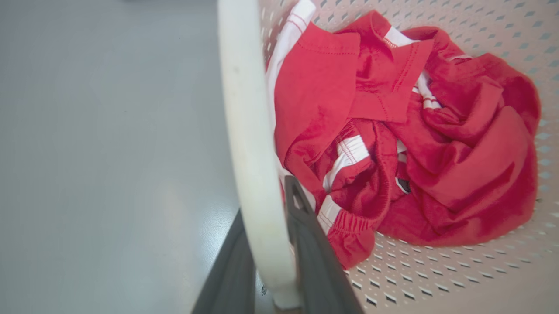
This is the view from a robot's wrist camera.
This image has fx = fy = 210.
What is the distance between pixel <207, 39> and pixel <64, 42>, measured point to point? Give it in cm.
20.6 cm
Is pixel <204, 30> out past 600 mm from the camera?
nope
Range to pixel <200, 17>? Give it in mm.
311 mm
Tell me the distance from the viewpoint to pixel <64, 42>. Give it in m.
0.289 m
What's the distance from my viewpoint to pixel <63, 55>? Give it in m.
0.285 m
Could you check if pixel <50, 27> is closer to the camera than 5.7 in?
nope
